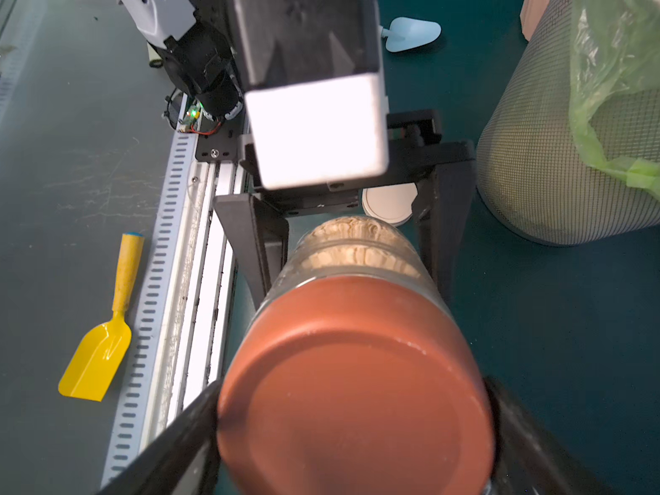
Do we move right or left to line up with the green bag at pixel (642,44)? I'd say right.
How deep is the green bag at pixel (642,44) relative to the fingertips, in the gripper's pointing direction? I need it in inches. Roughly 4.7 inches ahead of the tips.
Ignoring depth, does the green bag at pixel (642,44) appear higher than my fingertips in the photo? Yes.
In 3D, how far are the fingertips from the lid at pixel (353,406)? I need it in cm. That's about 2.1 centimeters.
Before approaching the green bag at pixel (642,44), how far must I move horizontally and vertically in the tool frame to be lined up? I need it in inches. It's 6.4 inches right and 4.2 inches up in the gripper's frame.
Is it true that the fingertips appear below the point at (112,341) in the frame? Yes.
